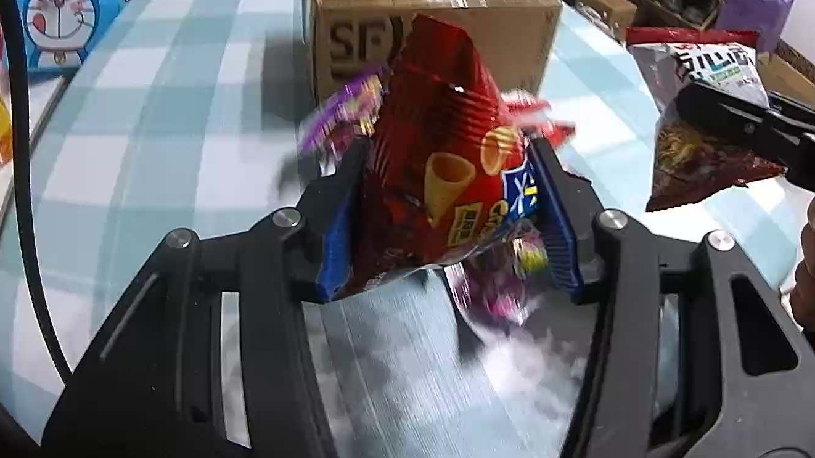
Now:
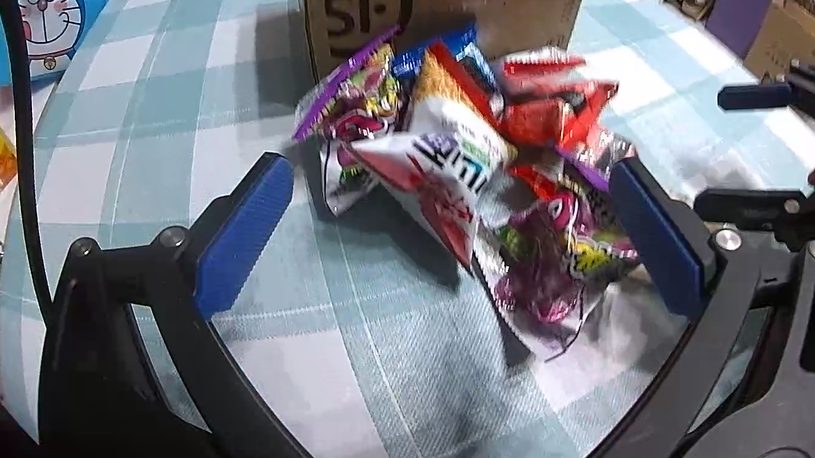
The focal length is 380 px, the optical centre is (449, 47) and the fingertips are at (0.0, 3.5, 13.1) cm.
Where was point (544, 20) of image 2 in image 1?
[517, 62]
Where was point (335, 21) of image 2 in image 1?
[338, 47]
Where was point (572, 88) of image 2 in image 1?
[532, 125]
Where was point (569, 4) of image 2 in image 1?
[541, 48]
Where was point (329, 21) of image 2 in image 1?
[333, 47]
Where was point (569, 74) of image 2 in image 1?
[534, 115]
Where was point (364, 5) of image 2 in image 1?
[363, 36]
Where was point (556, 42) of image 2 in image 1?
[527, 83]
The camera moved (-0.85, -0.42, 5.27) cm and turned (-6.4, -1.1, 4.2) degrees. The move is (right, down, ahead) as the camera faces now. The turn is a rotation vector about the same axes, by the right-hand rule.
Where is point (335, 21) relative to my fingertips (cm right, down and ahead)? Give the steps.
In image 1: (338, 47)
Lens distortion: too large to triangulate
Estimated depth ≈ 25.1 cm
Right of the camera ≈ -7.8 cm
Down from the camera ≈ -1.8 cm
From the fingertips = (right, down, depth) - fingertips = (-7.8, -1.8, 25.1) - (0.0, 3.5, 13.1) = (-7.8, -5.3, 12.0) cm
Is that point where the fingertips would close? no
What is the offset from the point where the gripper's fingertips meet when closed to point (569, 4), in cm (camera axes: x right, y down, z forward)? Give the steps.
In image 1: (541, 48)
Lens distortion: too large to triangulate
Estimated depth ≈ 34.3 cm
Right of the camera ≈ 11.3 cm
Down from the camera ≈ -4.1 cm
From the fingertips = (right, down, depth) - fingertips = (11.3, -4.1, 34.3) - (0.0, 3.5, 13.1) = (11.3, -7.6, 21.2) cm
Is that point where the fingertips would close? no
